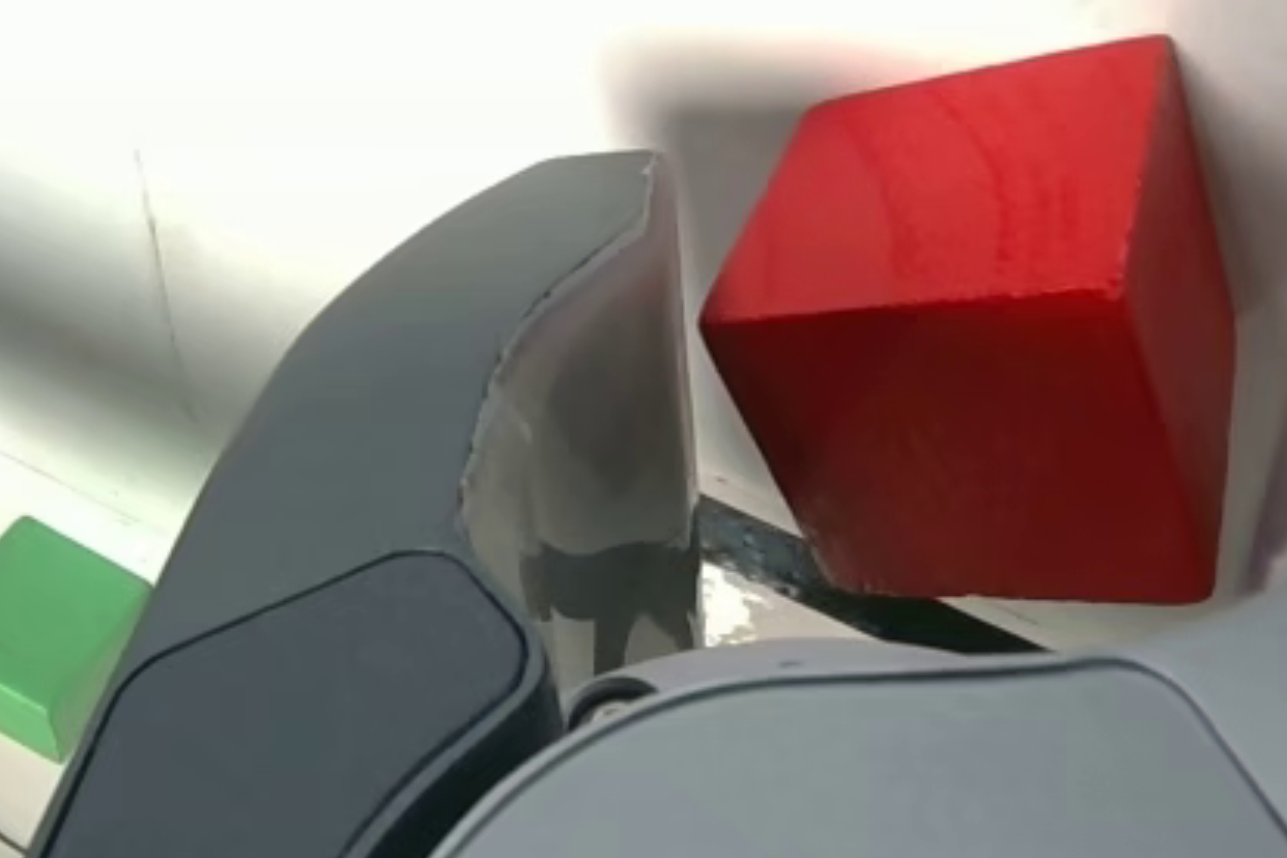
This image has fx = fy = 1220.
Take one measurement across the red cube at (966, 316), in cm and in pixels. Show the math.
Physical size ~ 5.3 cm
Opposite edges: (920, 83), (1023, 598)
Apparent size = sqrt((1023 - 920)**2 + (598 - 83)**2) = 525 px
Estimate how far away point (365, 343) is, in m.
0.092
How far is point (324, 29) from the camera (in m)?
0.164
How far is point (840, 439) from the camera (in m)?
0.113
